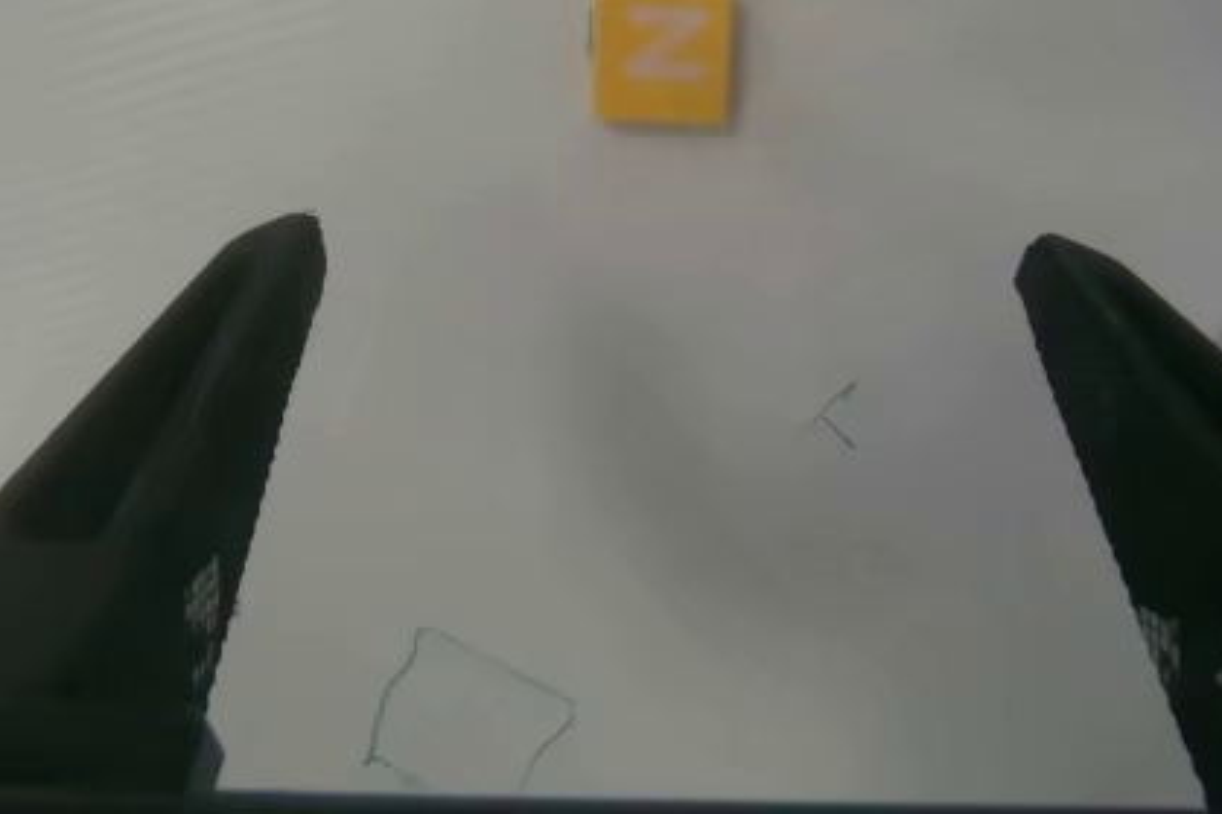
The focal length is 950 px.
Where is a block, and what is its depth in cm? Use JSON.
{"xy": [657, 16], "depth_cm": 20.2}
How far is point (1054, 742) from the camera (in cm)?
26.4
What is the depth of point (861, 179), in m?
0.23
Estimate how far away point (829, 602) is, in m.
0.25
